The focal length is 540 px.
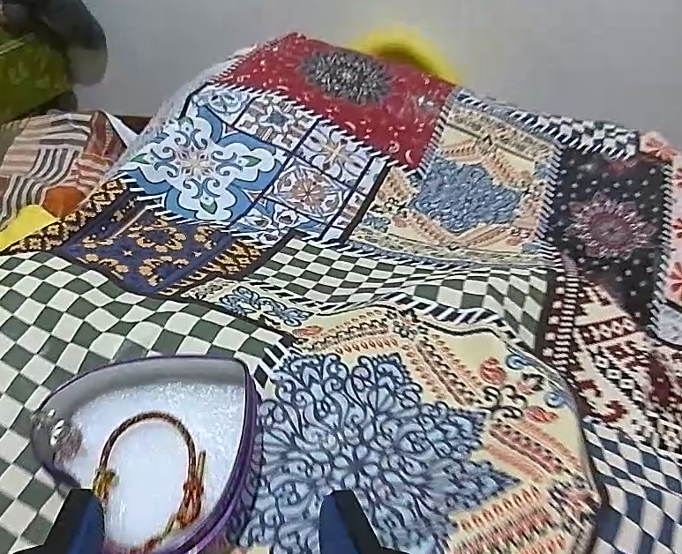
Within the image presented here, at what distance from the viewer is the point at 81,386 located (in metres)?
0.222

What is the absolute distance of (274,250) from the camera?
0.422 meters

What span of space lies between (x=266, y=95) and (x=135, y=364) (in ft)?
1.299

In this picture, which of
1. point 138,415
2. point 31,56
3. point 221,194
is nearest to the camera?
point 138,415

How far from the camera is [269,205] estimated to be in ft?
1.549

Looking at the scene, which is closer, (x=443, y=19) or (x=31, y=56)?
(x=443, y=19)

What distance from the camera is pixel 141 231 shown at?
1.256 ft

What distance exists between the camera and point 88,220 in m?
0.380

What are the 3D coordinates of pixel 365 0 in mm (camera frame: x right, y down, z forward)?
(98, -684, 1236)

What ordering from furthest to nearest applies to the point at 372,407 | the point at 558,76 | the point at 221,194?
the point at 558,76 → the point at 221,194 → the point at 372,407

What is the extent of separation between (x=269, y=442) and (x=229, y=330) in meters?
0.068

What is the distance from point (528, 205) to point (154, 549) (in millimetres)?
520

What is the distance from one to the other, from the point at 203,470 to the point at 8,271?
7.88 inches

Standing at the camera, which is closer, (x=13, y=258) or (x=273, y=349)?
(x=273, y=349)

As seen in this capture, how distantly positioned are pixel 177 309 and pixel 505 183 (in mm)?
422

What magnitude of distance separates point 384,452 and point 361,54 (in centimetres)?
59.7

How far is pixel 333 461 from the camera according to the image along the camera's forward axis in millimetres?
236

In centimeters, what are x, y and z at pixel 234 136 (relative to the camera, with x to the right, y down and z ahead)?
(-9.8, -13.9, 51.6)

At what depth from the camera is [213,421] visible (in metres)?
0.222

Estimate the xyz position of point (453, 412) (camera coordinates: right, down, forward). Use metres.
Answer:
(0.058, 0.065, 0.265)

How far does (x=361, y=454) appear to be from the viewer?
237 mm

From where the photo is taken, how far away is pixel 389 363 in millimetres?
283

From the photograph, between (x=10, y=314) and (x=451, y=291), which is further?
(x=451, y=291)
